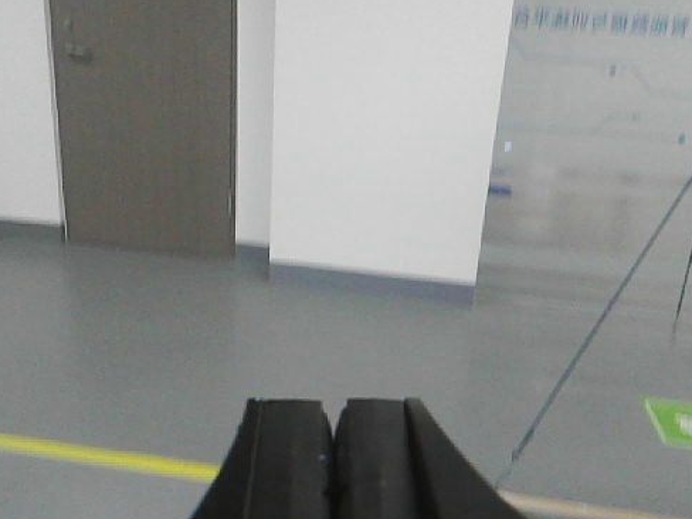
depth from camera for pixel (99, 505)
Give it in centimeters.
179
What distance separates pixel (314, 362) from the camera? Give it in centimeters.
259
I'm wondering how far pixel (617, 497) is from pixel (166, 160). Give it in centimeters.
248
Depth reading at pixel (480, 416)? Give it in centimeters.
231
